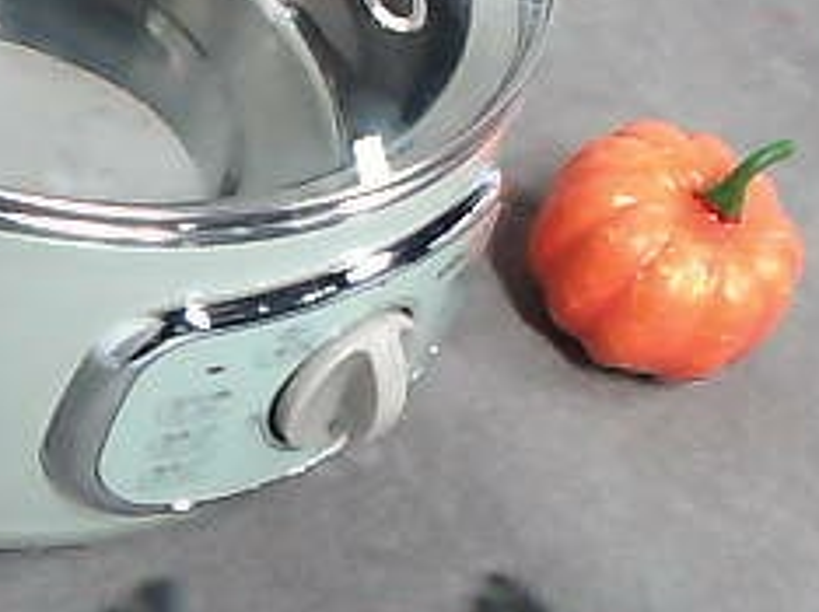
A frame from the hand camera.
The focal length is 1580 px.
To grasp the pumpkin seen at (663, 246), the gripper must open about 3.2 inches.
